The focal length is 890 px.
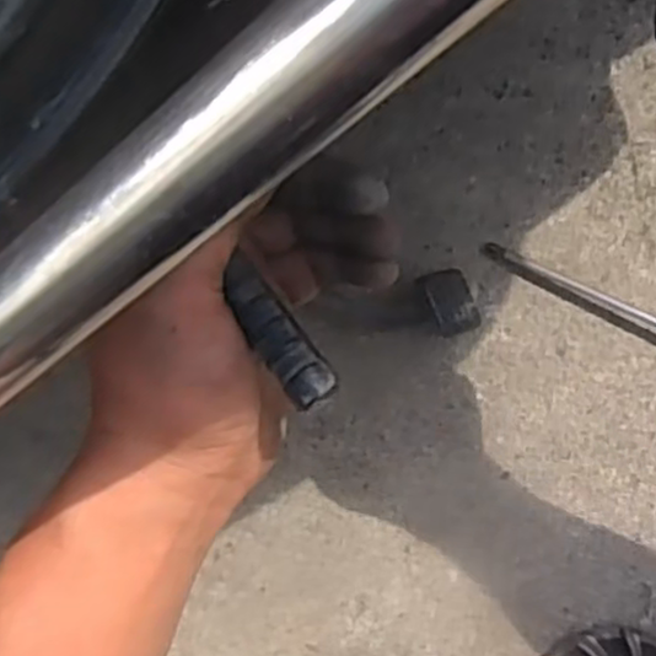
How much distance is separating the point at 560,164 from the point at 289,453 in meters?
0.248

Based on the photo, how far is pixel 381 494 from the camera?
1.819ft

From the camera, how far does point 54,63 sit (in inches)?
5.36

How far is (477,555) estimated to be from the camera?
20.98 inches

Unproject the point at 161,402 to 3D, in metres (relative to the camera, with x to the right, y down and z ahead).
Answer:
(-0.047, 0.022, 0.266)

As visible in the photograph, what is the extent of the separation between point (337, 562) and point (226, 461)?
0.954ft

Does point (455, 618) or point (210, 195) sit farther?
point (455, 618)

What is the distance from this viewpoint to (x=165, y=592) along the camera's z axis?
296mm

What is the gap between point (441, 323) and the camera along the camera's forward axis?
0.504 metres

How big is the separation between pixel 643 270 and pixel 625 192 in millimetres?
49

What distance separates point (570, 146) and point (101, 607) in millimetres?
388

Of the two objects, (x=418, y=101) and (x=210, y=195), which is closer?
(x=210, y=195)

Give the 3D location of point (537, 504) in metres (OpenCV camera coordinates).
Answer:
(0.128, 0.107, 0.525)

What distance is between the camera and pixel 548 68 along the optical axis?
1.775ft

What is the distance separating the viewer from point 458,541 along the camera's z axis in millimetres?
537

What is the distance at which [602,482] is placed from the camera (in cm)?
51.5

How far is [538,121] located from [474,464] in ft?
0.706

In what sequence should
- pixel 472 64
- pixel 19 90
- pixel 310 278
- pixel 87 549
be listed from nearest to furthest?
pixel 19 90 → pixel 87 549 → pixel 310 278 → pixel 472 64

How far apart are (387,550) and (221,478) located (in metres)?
0.281

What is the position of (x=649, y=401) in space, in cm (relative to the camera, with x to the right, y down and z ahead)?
(19.3, 4.4, 51.1)

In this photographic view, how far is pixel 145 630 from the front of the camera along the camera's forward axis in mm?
294

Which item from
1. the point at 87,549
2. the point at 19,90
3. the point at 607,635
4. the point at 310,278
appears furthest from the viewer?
the point at 607,635

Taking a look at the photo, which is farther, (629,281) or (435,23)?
(629,281)
